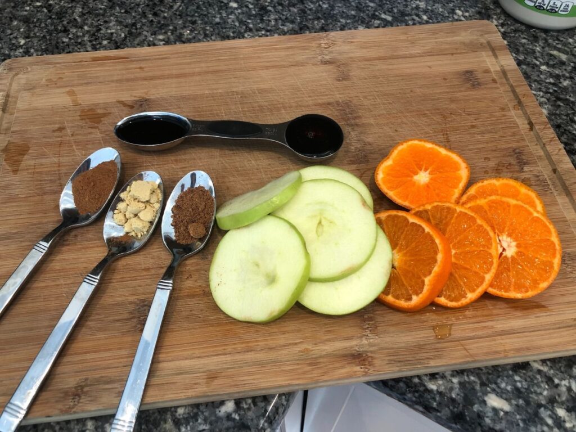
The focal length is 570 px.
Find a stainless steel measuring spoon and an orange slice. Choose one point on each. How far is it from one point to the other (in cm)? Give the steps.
Stainless steel measuring spoon: at (285, 134), depth ≈ 40.6 cm
Orange slice: at (464, 251), depth ≈ 34.7 cm
Offset across the image ≈ 13.7 cm
Depth offset = 40.6 - 34.7 = 5.9 cm
Total distance = sqrt(offset across the image^2 + depth offset^2) = sqrt(13.7^2 + 5.9^2) = 14.9 cm
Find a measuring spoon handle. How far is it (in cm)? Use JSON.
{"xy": [238, 130], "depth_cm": 40.6}
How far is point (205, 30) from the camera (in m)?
0.500
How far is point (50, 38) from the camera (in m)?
0.488
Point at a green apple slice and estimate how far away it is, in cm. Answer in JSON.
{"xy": [260, 270], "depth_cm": 34.0}
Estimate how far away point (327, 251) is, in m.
0.341
